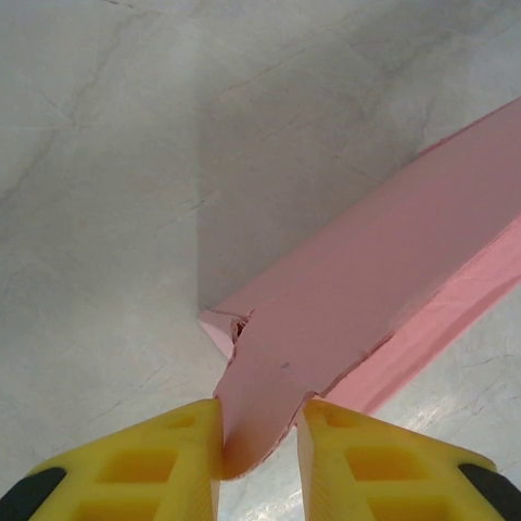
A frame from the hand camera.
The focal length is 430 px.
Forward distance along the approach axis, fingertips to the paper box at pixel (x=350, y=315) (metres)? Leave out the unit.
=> 0.007
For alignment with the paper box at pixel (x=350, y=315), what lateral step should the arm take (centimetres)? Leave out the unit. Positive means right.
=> 1.9
